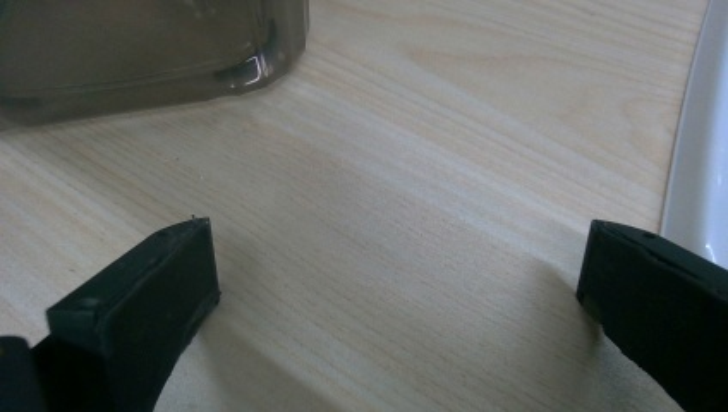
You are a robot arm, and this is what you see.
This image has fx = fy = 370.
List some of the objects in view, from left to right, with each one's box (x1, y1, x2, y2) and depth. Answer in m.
1. brown translucent plastic container: [0, 0, 309, 124]; 0.134 m
2. white tray: [661, 0, 728, 268]; 0.108 m

